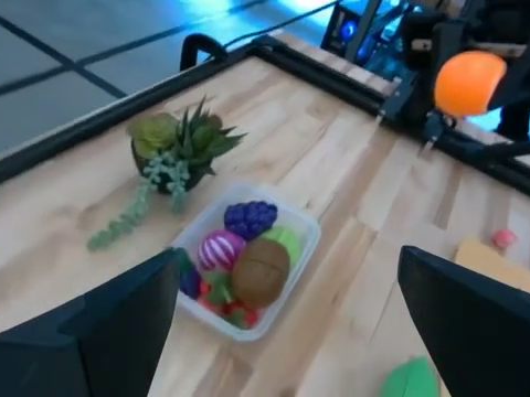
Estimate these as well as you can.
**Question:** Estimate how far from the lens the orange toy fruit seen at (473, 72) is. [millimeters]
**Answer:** Close to 282 mm.

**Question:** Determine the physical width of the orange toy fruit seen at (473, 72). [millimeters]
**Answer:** Just about 45 mm.

